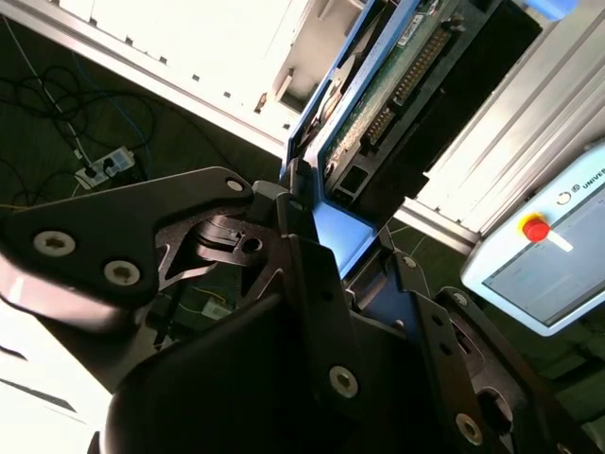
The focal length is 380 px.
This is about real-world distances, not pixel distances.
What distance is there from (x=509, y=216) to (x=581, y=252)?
0.122m

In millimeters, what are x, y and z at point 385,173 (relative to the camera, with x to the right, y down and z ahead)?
(27, -17, 122)

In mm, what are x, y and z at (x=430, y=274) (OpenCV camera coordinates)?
(582, 223, 1682)

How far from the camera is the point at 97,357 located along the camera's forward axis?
0.208 feet

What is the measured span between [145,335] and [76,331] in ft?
0.038

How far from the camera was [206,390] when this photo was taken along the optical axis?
6.0cm

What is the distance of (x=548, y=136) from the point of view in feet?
1.539

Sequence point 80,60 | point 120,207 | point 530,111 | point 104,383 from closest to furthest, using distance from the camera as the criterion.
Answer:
point 104,383 → point 120,207 → point 530,111 → point 80,60

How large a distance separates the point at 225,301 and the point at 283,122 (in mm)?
1340

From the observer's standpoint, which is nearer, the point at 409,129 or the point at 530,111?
the point at 409,129

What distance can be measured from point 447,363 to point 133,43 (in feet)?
1.510

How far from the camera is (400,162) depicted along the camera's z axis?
120 mm

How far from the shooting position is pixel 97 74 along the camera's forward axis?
1209 millimetres

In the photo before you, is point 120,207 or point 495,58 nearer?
point 120,207

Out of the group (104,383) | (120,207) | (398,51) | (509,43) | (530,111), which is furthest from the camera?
(530,111)

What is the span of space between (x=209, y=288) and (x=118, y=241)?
5.366ft

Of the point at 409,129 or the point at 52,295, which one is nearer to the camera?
the point at 52,295

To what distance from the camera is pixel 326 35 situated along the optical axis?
15.83 inches

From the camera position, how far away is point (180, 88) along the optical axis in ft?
1.442

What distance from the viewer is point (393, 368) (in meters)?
0.084

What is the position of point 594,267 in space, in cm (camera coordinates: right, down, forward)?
(41.9, 6.0, 52.9)

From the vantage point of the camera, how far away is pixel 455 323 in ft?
0.374

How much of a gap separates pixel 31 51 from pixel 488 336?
1.518 meters
